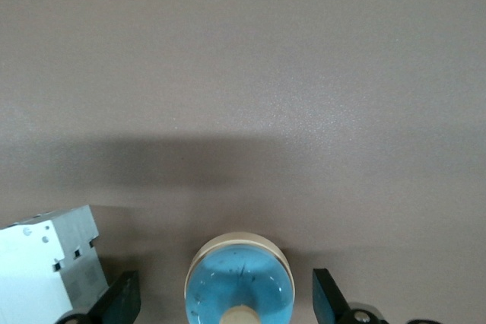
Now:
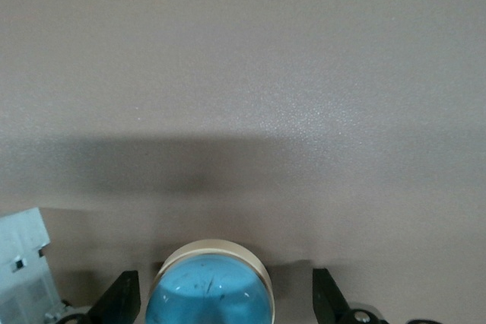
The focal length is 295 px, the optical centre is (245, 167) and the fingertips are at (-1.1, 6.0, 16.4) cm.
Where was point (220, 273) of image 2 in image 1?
[250, 260]
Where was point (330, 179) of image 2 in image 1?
[342, 180]
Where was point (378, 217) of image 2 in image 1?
[384, 212]
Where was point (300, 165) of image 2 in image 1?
[316, 167]
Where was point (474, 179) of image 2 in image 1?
[468, 178]
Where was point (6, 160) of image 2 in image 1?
[61, 164]
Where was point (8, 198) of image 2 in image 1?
[63, 197]
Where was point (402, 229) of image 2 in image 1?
[405, 222]
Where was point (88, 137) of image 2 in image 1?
[131, 143]
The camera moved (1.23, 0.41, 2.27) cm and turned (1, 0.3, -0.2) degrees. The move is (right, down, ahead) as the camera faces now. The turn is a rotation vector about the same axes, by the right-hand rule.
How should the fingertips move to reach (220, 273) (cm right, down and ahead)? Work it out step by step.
In image 1: (250, 260)
Lens distortion: small
With the camera's turn undone = (250, 260) rotated by (-1, -0.3, 0.2) degrees = (248, 266)
Disparity in x = 248 - 220 = 28 px
Pixels from centre = 248 - 245 = 3 px
Depth = (focal length × move right - pixels from centre × move ahead) / disparity = (295 × 1.23 - 3 × 2.27) / 28 = (362.85 - 6.81) / 28 = 356.04 / 28 = 12.7 cm
Right of the camera = (x - centre x) × depth / focal length = (220 - 245) × 12.7 / 295 = -1.1 cm
Down from the camera = (y - centre y) × depth / focal length = (273 - 167) × 12.7 / 295 = 4.6 cm
From the fingertips = (right, down, depth) - fingertips = (-1.1, 4.6, 12.7) - (-1.1, 6.0, 16.4) = (0.0, -1.4, -3.7) cm
Between the fingers? no
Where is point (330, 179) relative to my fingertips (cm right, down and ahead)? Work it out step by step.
In image 1: (342, 180)
Lens distortion: small
With the camera's turn undone = (342, 180) rotated by (-1, -0.3, 0.2) degrees = (340, 185)
Disparity in x = 340 - 330 = 10 px
Pixels from centre = 340 - 245 = 95 px
Depth = (focal length × move right - pixels from centre × move ahead) / disparity = (295 × 1.23 - 95 × 2.27) / 10 = (362.85 - 215.65) / 10 = 147.2 / 10 = 14.7 cm
Right of the camera = (x - centre x) × depth / focal length = (330 - 245) × 14.7 / 295 = 4.2 cm
Down from the camera = (y - centre y) × depth / focal length = (179 - 167) × 14.7 / 295 = 0.6 cm
From the fingertips = (right, down, depth) - fingertips = (4.2, 0.6, 14.7) - (-1.1, 6.0, 16.4) = (5.3, -5.4, -1.7) cm
Between the fingers? no
